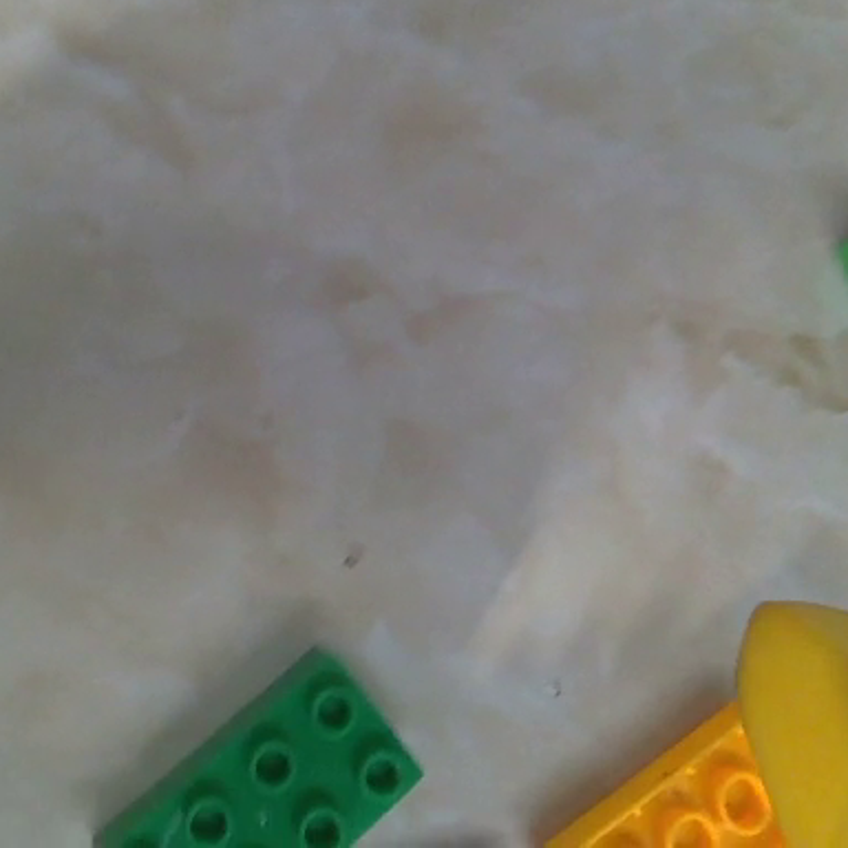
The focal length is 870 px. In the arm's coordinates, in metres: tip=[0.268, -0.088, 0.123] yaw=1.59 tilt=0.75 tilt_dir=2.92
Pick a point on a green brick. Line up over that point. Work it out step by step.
Green brick: at (259, 774)
Where the gripper would land: (198, 599)
Gap right in the image ≈ 0.011 m
Gap up in the image ≈ -0.033 m
Image right, in the arm's axes = (cos(yaw), sin(yaw)) = (cos(1.59), sin(1.59)) = (-0.019, 1.000)
Image up, in the arm's axes = (-sin(yaw), cos(yaw)) = (-1.000, -0.019)
Move = gap right × image right + gap up × image up = 0.011 × (-0.019, 1.000) + (-0.033) × (-1.000, -0.019) = (0.033, 0.012) m
Target = tip + move = (0.268, -0.088) + (0.033, 0.012) = (0.301, -0.076) m
Distance to move = √(0.033² + 0.012²) = 0.035 m
Lined up already (within 0.02 m)? 0.035 ≥ 0.02, so no
